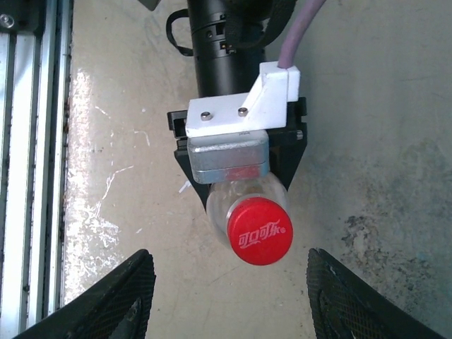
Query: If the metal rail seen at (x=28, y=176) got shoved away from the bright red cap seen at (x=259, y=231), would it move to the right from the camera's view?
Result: No.
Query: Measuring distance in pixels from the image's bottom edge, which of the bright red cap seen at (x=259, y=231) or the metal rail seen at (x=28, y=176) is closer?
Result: The bright red cap.
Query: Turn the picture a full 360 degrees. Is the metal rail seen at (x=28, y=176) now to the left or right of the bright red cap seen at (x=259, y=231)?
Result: Left.
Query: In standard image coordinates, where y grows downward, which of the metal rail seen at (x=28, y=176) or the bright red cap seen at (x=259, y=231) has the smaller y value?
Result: The metal rail.
